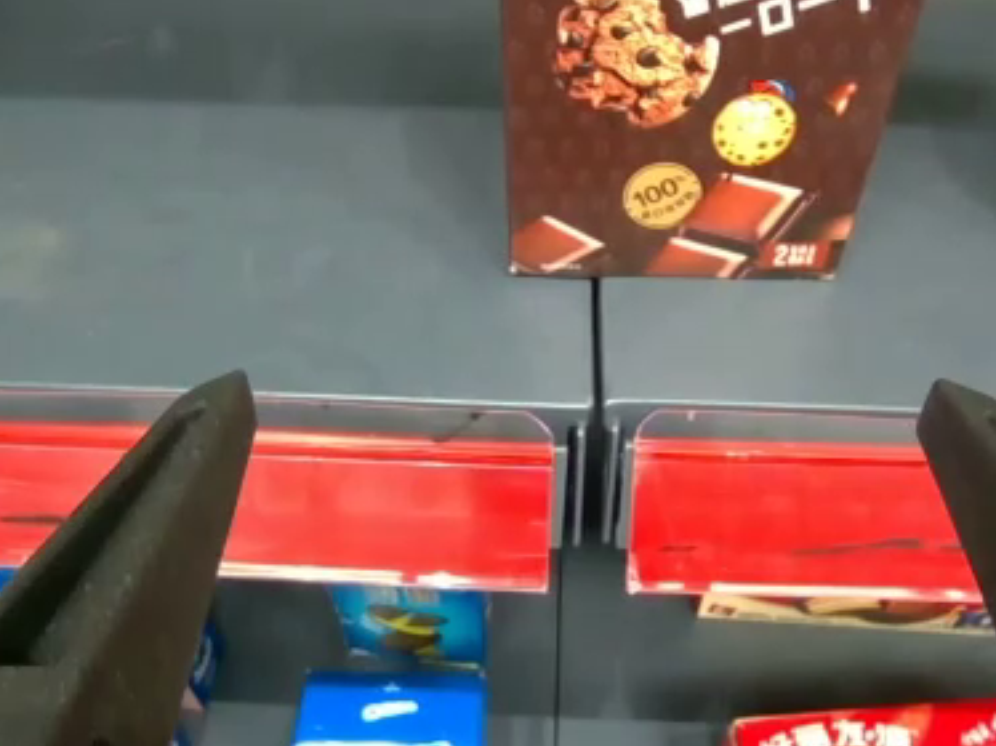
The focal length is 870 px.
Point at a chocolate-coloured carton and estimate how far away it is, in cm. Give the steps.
Position in the image: (704, 62)
Endpoints: (507, 115), (885, 115)
Size in pixels = 885 − 507 = 378 px
True size ≈ 9.2 cm
Depth = focal length × true size ÷ size in pixels = 870 × 9.2 ÷ 378 = 21.2 cm
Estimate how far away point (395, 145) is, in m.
0.290
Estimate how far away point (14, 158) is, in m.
0.287
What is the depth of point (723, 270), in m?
0.246
